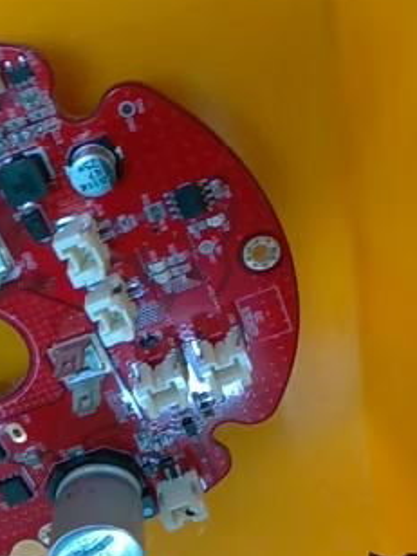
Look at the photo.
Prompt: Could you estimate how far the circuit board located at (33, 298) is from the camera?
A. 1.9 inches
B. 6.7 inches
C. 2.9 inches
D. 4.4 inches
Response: D

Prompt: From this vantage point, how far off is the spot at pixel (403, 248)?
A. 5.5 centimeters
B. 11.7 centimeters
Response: B

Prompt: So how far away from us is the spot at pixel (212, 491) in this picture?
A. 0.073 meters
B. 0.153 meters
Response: B

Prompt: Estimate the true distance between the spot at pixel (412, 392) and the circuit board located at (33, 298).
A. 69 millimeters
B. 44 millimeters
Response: A

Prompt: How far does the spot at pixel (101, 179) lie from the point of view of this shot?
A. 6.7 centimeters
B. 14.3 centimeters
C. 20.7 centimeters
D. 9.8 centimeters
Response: D

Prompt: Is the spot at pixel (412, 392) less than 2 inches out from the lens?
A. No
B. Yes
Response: A

